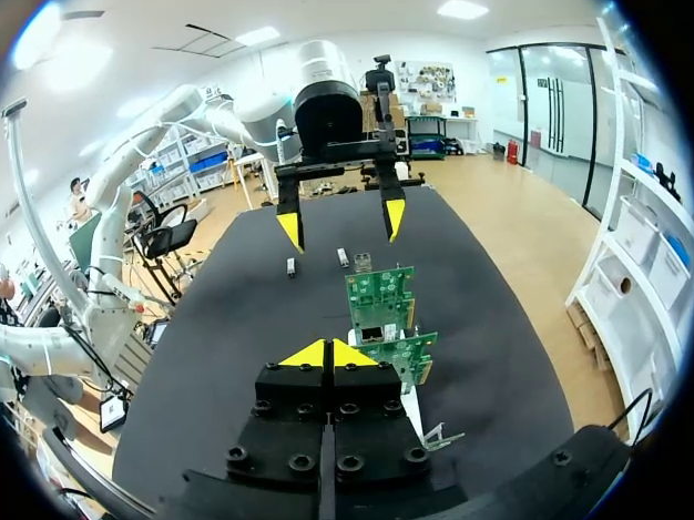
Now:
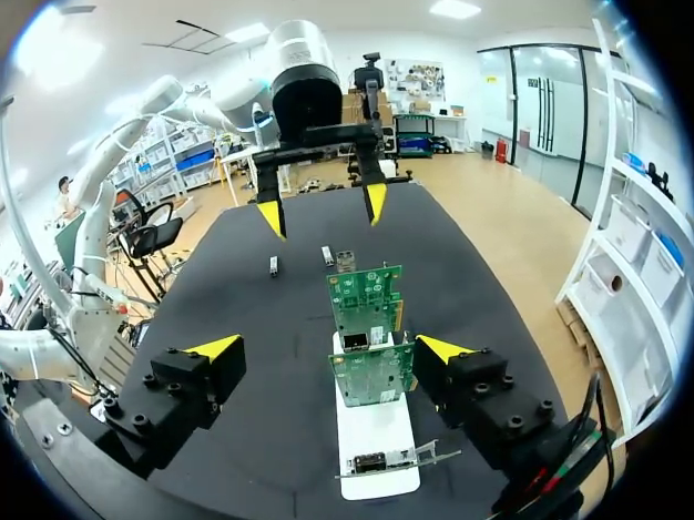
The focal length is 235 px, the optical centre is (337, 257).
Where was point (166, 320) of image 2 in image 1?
[185, 320]
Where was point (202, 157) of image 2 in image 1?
[215, 160]
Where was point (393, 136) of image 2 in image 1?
[405, 139]
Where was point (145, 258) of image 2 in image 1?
[160, 259]
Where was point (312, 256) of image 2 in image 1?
[327, 258]
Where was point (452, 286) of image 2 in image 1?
[462, 287]
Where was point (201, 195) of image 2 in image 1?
[214, 197]
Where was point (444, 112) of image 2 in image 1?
[455, 113]
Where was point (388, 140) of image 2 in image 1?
[400, 142]
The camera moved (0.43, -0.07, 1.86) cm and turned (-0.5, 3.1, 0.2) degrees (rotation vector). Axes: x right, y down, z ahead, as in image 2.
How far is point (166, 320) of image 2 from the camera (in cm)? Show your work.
Same point in image 1: (185, 320)
Lens distortion: too large to triangulate
Estimated depth ≈ 36.2 cm
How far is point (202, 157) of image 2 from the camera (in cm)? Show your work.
Same point in image 1: (215, 160)
Lens distortion: too large to triangulate
Estimated depth ≈ 323.5 cm
